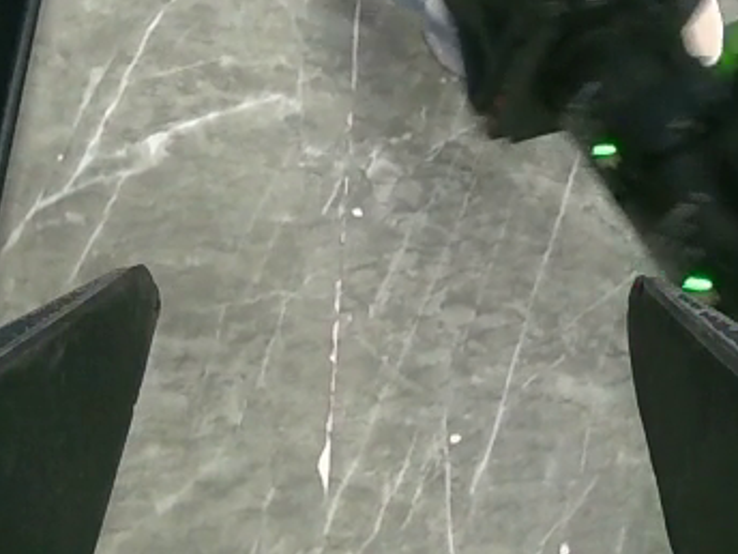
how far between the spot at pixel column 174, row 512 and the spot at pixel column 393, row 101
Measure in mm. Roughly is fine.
265 mm or so.
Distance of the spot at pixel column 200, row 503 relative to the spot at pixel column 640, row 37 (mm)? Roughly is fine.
About 284 mm apart.
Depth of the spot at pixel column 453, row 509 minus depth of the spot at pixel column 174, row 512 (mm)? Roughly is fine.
Estimated 86 mm.
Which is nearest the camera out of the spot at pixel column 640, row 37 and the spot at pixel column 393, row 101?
Should be the spot at pixel column 640, row 37.
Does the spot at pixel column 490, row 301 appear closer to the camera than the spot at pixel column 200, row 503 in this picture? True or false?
False.
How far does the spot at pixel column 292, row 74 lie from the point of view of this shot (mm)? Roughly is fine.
Roughly 478 mm.
